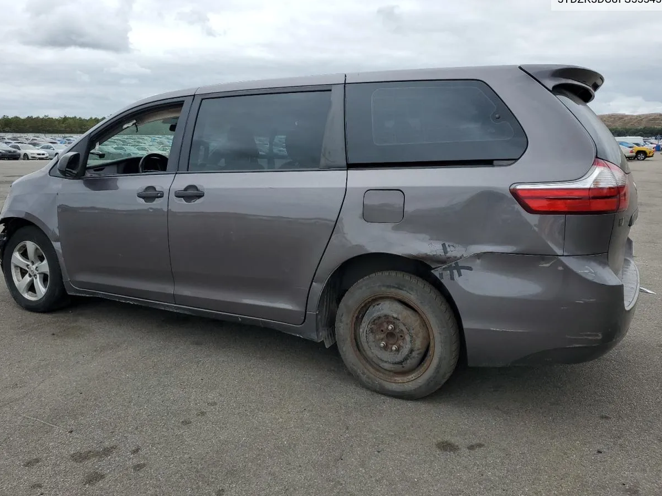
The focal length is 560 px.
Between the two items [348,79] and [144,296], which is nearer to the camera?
[348,79]

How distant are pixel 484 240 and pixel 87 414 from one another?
7.36 ft

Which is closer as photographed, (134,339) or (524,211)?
(524,211)

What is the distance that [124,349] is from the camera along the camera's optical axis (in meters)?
3.88

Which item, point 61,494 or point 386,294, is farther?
point 386,294

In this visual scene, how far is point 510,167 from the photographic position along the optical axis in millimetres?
2754

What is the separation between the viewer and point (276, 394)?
3.21 meters

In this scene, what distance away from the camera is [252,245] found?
3.40m

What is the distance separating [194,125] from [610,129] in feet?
8.57

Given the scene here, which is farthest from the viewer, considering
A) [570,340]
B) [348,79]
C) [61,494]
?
[348,79]

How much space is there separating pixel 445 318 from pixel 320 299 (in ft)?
2.43

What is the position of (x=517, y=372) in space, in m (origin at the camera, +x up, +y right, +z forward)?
(-0.78, 1.17, 3.53)

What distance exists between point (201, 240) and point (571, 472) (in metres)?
2.42

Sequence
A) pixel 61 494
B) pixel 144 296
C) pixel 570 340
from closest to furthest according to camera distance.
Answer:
pixel 61 494
pixel 570 340
pixel 144 296

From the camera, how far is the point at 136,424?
9.35ft

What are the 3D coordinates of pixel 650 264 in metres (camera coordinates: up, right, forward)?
(-0.19, 3.71, 6.54)

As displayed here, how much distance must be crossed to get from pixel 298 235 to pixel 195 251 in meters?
0.80

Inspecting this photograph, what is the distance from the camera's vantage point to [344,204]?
10.2 ft

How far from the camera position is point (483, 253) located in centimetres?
278

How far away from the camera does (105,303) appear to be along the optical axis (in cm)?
494

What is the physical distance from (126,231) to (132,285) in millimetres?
398

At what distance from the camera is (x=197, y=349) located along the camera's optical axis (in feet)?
12.8

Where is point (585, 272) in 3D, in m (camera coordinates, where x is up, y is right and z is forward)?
(-0.12, 1.20, 2.65)
